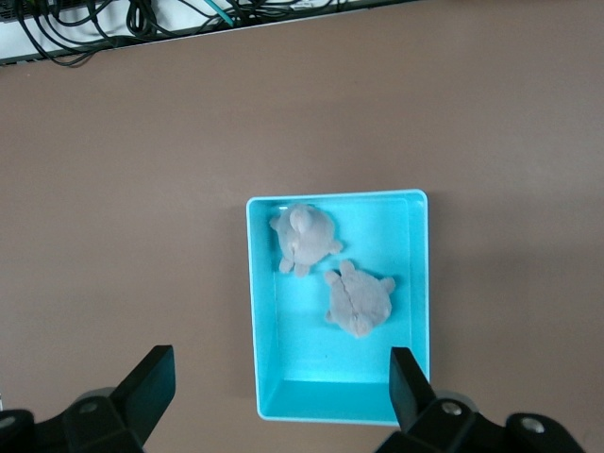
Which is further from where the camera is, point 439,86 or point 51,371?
point 51,371

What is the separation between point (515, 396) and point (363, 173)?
0.426 meters

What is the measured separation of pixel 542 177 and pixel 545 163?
0.021 m

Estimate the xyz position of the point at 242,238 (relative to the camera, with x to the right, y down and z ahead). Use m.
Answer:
(-0.105, 0.013, 0.611)

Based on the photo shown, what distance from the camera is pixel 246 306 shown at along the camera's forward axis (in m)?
0.619

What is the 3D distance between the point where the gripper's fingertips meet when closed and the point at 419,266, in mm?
387

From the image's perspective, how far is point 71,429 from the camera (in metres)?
0.097

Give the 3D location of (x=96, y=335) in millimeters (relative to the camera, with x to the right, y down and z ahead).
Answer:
(-379, 191, 661)

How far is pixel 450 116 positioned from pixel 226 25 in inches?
15.15

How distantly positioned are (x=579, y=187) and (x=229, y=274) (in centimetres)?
55.6

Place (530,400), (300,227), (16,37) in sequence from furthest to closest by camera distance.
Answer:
(16,37)
(530,400)
(300,227)

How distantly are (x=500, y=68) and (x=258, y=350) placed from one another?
1.792ft

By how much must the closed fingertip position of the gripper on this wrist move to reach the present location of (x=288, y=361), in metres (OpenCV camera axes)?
(-0.018, 0.160, 0.453)

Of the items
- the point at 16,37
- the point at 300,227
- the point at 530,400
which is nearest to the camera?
the point at 300,227

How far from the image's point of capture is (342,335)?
602 mm

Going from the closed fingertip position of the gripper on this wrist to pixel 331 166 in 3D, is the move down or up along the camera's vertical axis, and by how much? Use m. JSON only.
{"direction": "up", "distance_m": 0.164}

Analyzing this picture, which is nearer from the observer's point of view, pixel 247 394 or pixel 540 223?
pixel 540 223

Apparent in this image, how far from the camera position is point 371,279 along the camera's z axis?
1.797 ft

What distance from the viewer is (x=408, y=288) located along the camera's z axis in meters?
0.581

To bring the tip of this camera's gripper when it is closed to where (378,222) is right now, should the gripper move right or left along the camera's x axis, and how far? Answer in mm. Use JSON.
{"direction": "right", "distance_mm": 127}

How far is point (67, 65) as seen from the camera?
62.8 centimetres

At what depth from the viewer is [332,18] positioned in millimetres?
563

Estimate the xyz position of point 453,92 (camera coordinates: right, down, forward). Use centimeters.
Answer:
(22.4, -20.7, 54.7)

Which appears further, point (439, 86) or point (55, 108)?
point (55, 108)

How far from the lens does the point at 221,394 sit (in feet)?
2.092

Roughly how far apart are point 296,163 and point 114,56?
36.4cm

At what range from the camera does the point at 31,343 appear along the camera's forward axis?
0.680 metres
